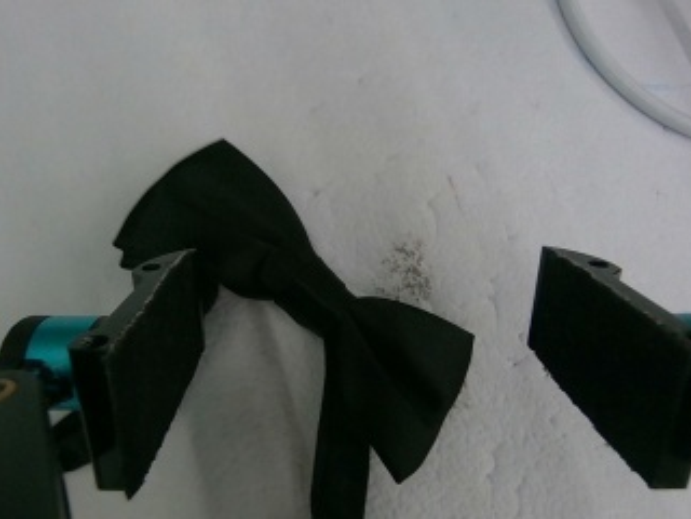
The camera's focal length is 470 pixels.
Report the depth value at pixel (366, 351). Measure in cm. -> In this image, the depth of pixel (366, 351) is roughly 9.9 cm.
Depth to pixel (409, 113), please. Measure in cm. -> Measured from the camera, pixel (409, 113) is 15.4 cm away.
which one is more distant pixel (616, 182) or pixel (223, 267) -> From the camera's viewpoint, the farther of pixel (616, 182) and pixel (223, 267) is pixel (616, 182).
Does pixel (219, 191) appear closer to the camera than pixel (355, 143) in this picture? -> Yep
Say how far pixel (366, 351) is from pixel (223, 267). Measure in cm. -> The distance separating pixel (366, 351) and pixel (223, 267) is roughly 3.6 cm.
